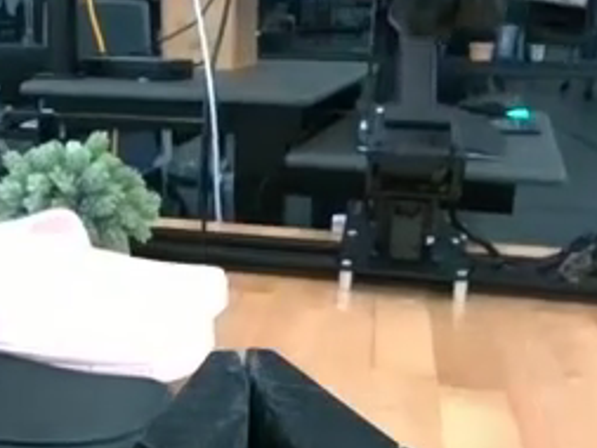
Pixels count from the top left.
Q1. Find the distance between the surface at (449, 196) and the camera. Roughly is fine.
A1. As far as I can tell, the surface at (449, 196) is 30 inches from the camera.

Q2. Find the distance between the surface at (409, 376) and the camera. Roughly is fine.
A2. As far as I can tell, the surface at (409, 376) is 23 inches from the camera.

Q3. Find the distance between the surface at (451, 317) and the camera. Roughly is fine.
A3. As far as I can tell, the surface at (451, 317) is 28 inches from the camera.

